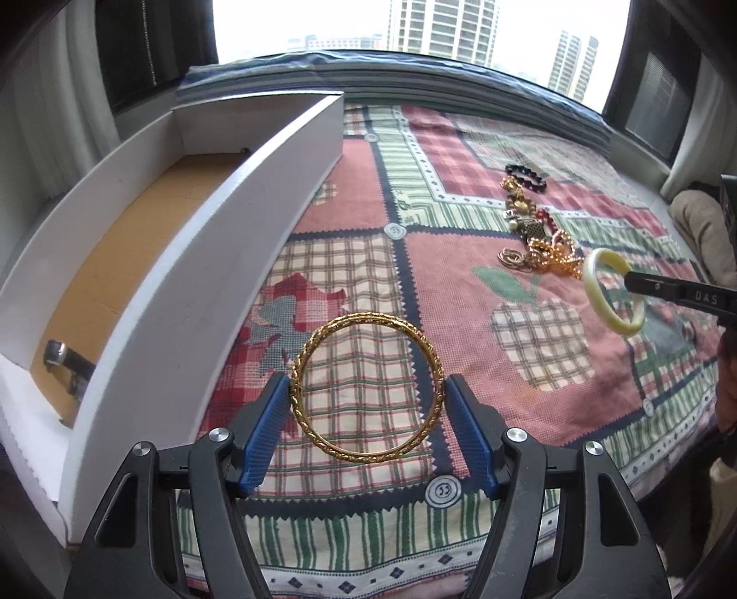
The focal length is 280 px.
The real-world distance between the spot at pixel (467, 156) and the spot at pixel (420, 83) is approximately 26.2 cm.
By my estimate, the spot at pixel (336, 454) is 10.9 cm from the camera.
Measured from the camera, the spot at pixel (514, 90) is 47.9 cm away.
Between the spot at pixel (190, 378) and the spot at pixel (548, 272), the more distant from the lens is the spot at pixel (548, 272).
From where the picture was taken, the spot at pixel (420, 83) is about 48.8 cm away.
Comparing the spot at pixel (323, 288) and the spot at pixel (467, 156), the smaller distance from the camera belongs to the spot at pixel (323, 288).
